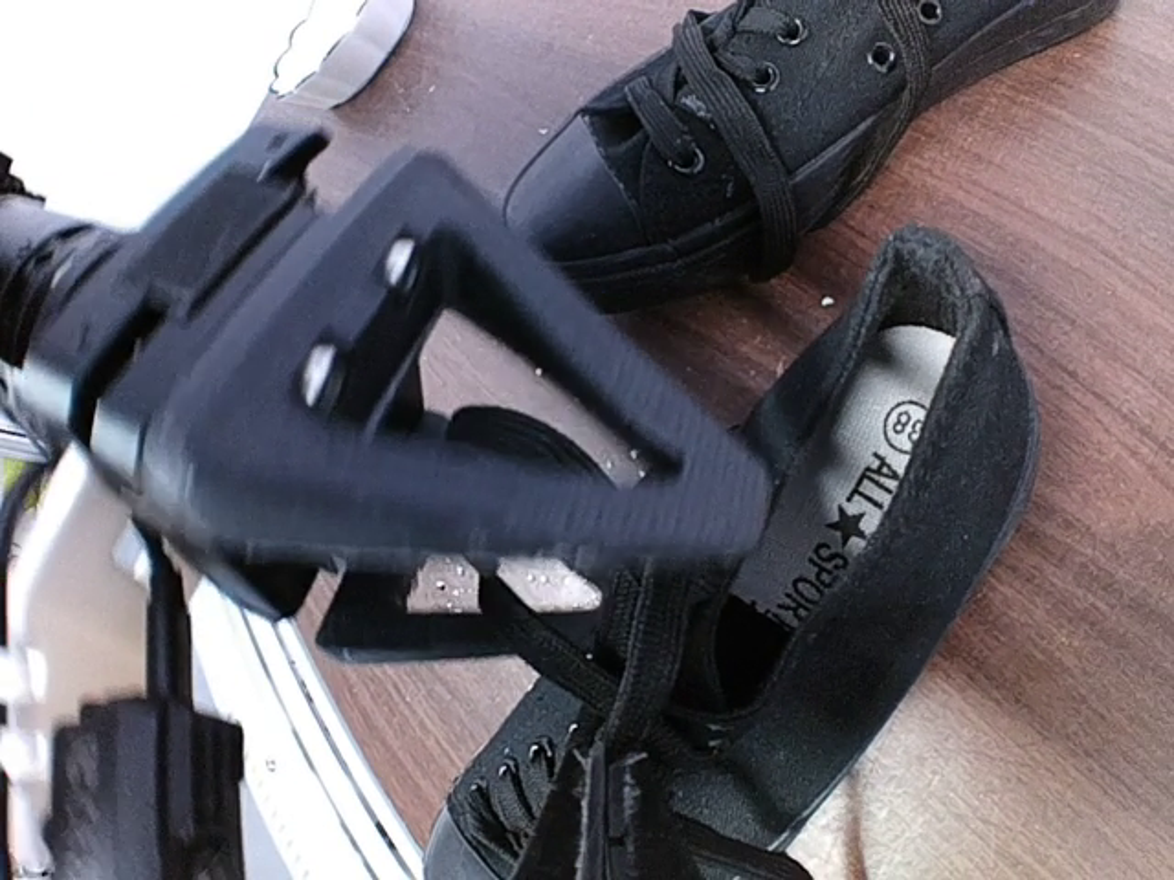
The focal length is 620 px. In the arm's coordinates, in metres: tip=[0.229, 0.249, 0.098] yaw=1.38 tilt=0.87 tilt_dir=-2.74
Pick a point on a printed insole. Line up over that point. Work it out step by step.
Printed insole: pixel (837, 472)
Where the gripper would land: (667, 744)
Gap right in the picture ≈ 0.032 m
Gap up in the picture ≈ 0.052 m
Picture right, in the arm's axes = (cos(yaw), sin(yaw)) = (cos(1.38), sin(1.38)) = (0.190, 0.982)
Picture up, in the arm's axes = (-sin(yaw), cos(yaw)) = (-0.982, 0.190)
Move = gap right × picture right + gap up × picture up = 0.032 × (0.190, 0.982) + 0.052 × (-0.982, 0.190) = (-0.045, 0.041) m
New position = tip + move = (0.229, 0.249) + (-0.045, 0.041) = (0.184, 0.290) m
Distance to move = √((-0.045)² + 0.041²) = 0.061 m
Lined up already (within 0.02 m)? 0.061 ≥ 0.02, so no
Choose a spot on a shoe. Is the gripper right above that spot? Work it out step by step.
Shoe: pixel (683, 184)
Where the gripper would land: (667, 744)
Gap right in the picture ≈ 0.001 m
Gap up in the picture ≈ 0.137 m
Picture right, in the arm's axes = (cos(yaw), sin(yaw)) = (cos(1.38), sin(1.38)) = (0.190, 0.982)
Picture up, in the arm's axes = (-sin(yaw), cos(yaw)) = (-0.982, 0.190)
Move = gap right × picture right + gap up × picture up = 0.001 × (0.190, 0.982) + 0.137 × (-0.982, 0.190) = (-0.134, 0.027) m
New position = tip + move = (0.229, 0.249) + (-0.134, 0.027) = (0.095, 0.276) m
Distance to move = √((-0.134)² + 0.027²) = 0.137 m
Lined up (within 0.02 m)? 0.137 ≥ 0.02, so no
